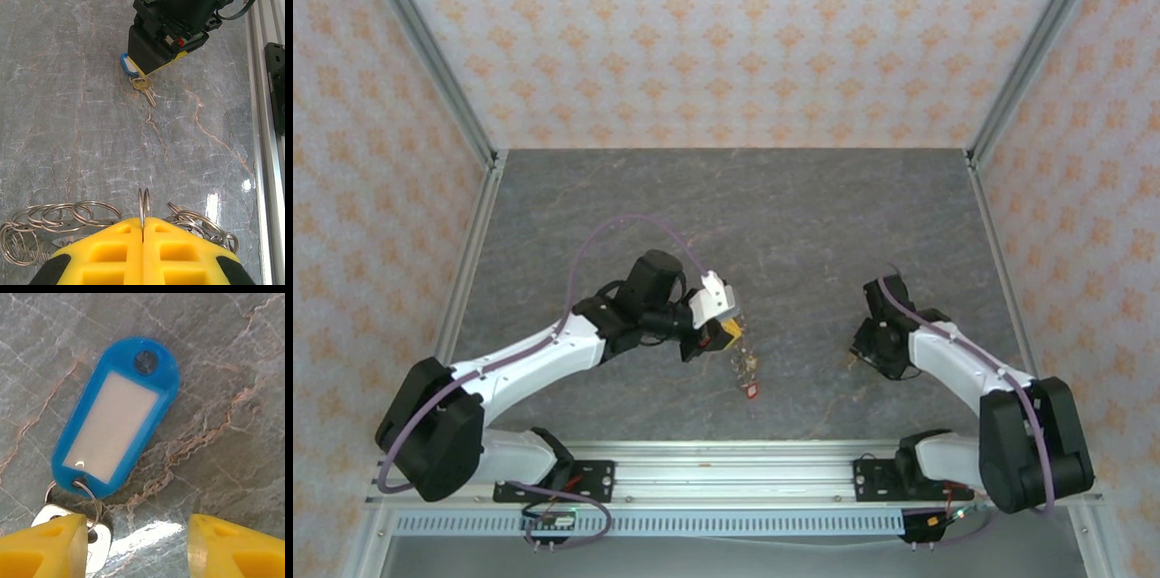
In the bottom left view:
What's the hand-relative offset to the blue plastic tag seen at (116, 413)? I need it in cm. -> 0.6 cm to the left, 3.0 cm up, 1.1 cm forward
